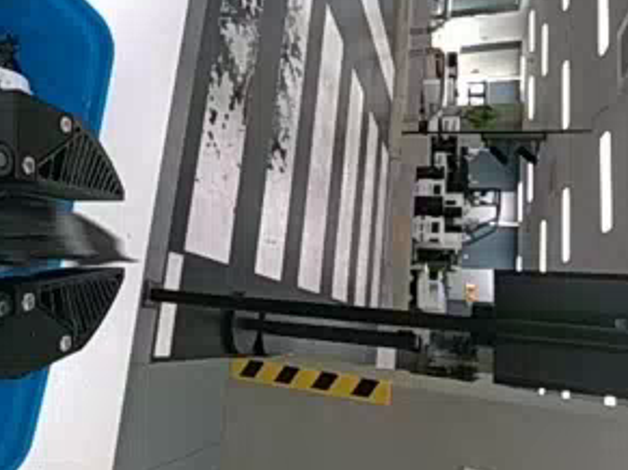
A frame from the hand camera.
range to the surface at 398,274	723 cm
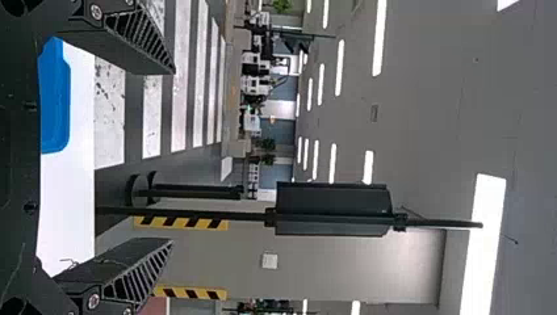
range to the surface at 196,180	449 cm
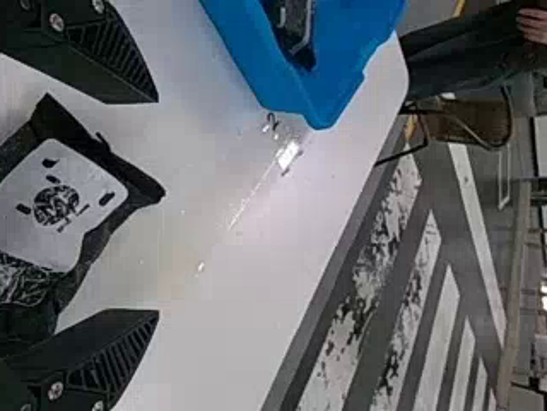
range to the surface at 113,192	25 cm
